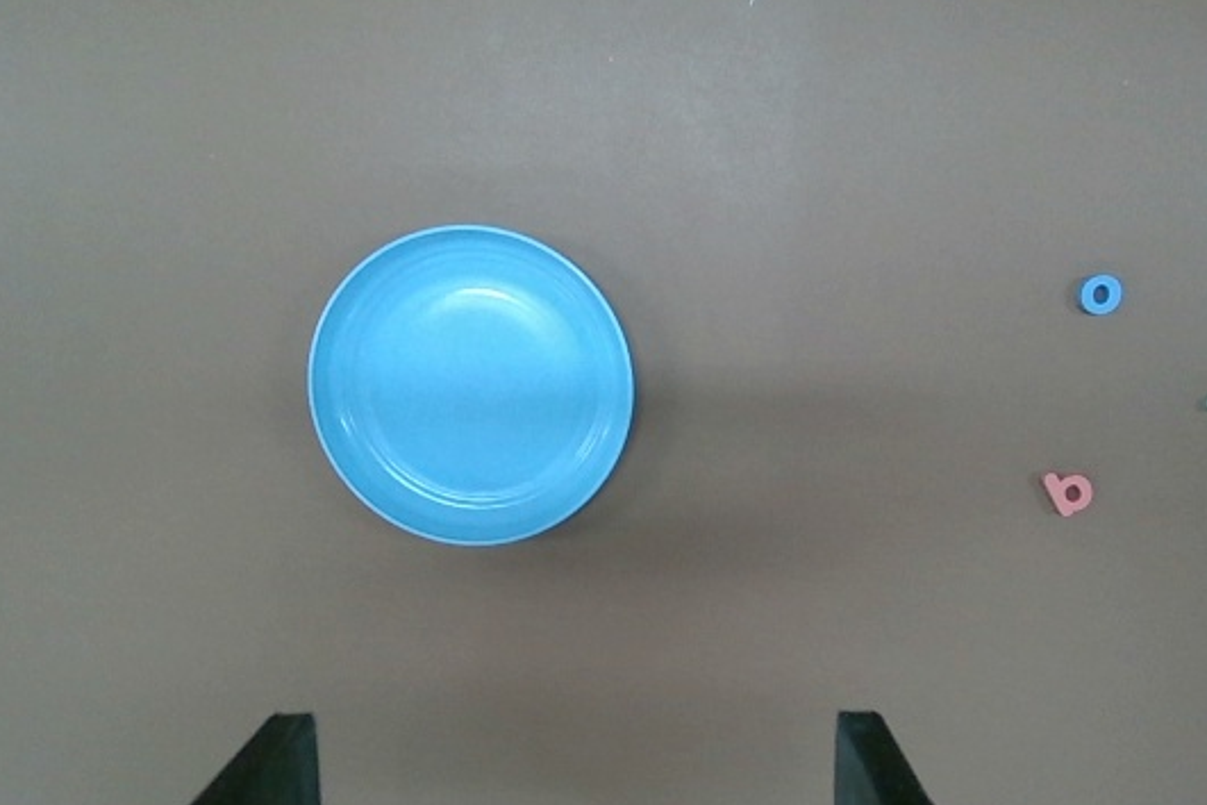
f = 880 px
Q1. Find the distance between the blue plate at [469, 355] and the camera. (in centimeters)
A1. 54.6

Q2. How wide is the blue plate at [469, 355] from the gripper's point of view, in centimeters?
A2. 19.6

